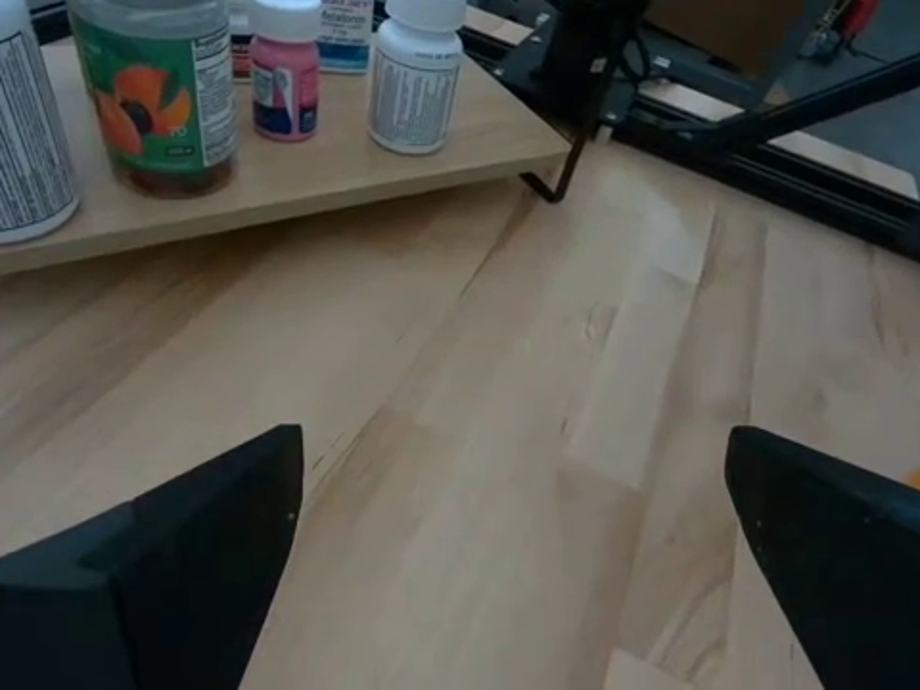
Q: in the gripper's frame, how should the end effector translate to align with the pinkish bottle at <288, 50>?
left 10.9 cm, up 9.3 cm
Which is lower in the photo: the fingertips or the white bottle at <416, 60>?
the fingertips
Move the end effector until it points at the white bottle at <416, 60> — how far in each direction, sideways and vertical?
left 4.1 cm, up 9.0 cm
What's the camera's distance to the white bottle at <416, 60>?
35.0 cm
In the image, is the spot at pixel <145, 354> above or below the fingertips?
above
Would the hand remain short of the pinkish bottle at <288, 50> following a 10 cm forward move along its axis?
yes
